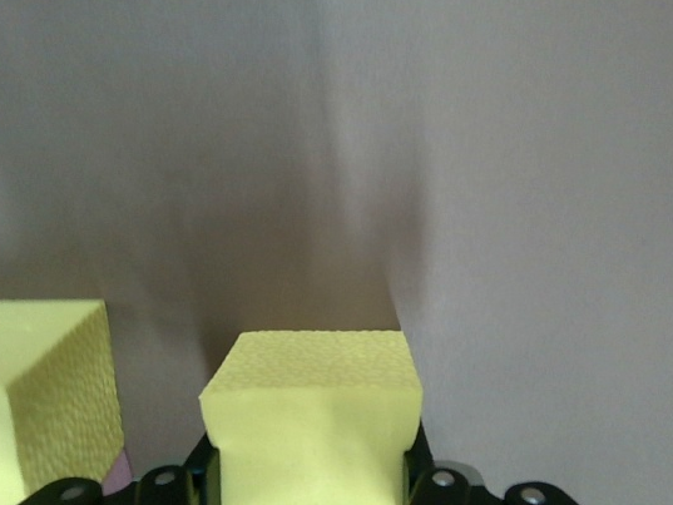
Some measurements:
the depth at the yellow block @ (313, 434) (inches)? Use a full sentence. The distance from the camera to the yellow block @ (313, 434) is 4.9 inches.
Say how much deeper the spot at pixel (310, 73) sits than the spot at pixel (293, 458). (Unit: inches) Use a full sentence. From the viewpoint, the spot at pixel (310, 73) is farther than the spot at pixel (293, 458) by approximately 1.4 inches.
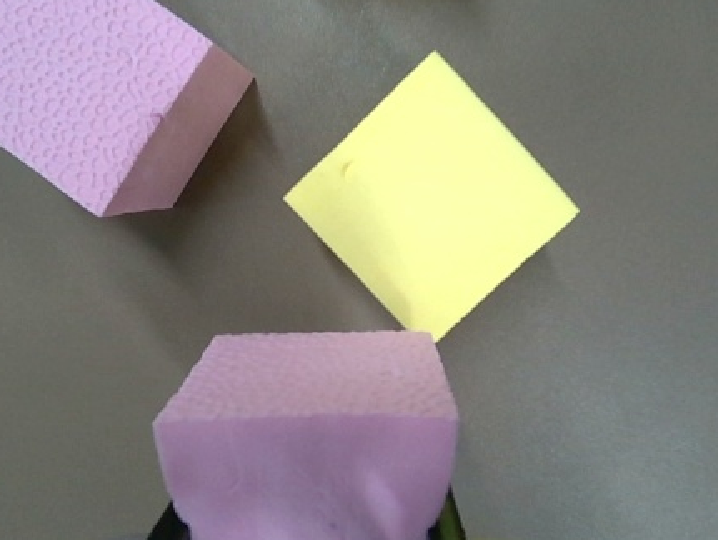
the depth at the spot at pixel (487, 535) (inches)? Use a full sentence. The distance from the camera to the spot at pixel (487, 535) is 10.3 inches.
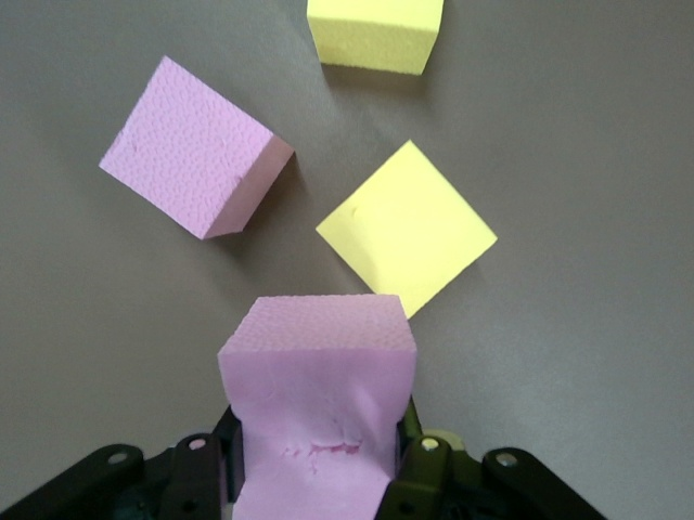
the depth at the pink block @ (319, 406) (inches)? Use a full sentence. The distance from the camera to the pink block @ (319, 406) is 4.9 inches.
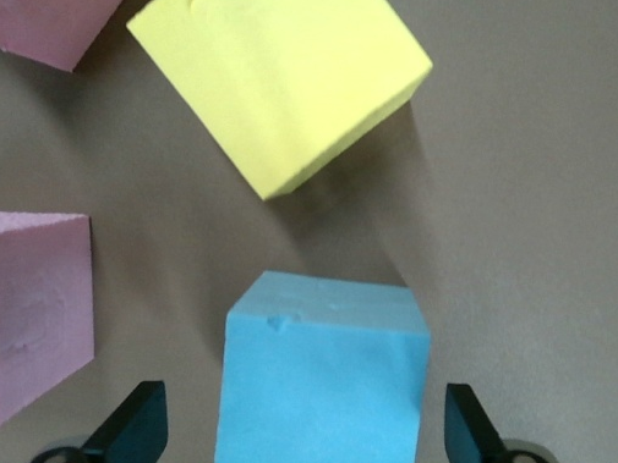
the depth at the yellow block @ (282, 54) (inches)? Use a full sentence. The distance from the camera to the yellow block @ (282, 54) is 5.1 inches.
